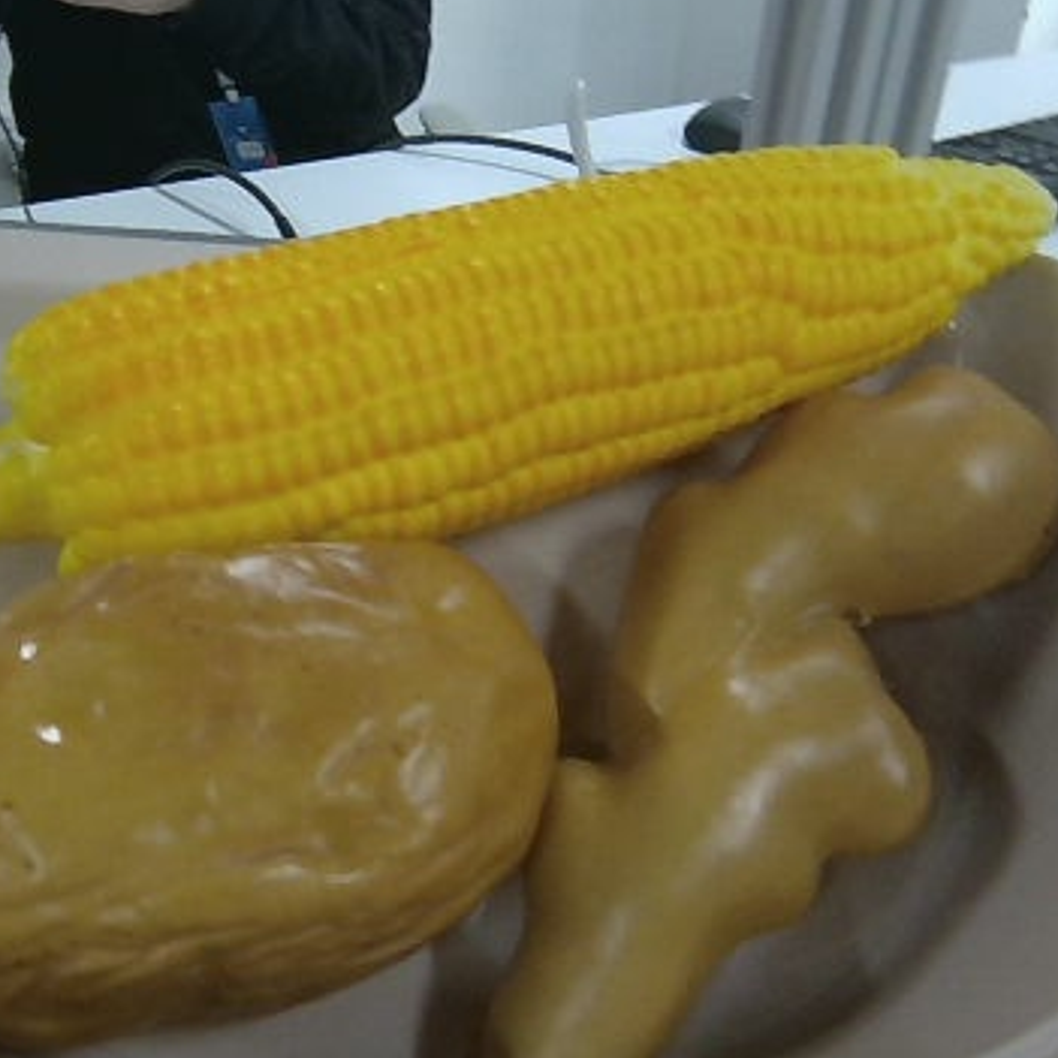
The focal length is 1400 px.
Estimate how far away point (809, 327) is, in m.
0.20
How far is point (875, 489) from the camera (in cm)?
19.6
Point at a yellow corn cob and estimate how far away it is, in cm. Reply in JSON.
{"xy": [441, 372], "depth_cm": 18.1}
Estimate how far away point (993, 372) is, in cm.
22.9
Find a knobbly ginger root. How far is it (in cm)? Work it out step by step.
Location: (767, 755)
Edges: (612, 680), (920, 825)
Size in pixels = √((920 - 612)² + (825 - 680)²) = 340 px
Real size ≈ 4.4 cm
Depth = focal length · real size / size in pixels = 1400 · 4.4 / 340 = 18.1 cm
